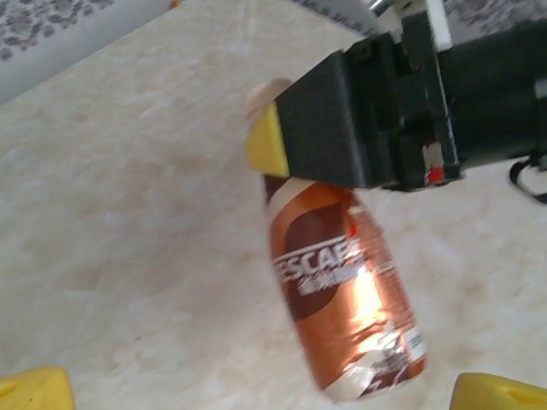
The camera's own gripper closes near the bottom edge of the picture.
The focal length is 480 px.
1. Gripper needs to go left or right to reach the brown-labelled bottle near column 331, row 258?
right
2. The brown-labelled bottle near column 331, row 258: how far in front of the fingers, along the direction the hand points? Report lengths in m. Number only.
0.123
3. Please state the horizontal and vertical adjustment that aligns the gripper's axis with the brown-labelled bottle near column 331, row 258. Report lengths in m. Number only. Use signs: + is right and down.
(0.033, 0.041)
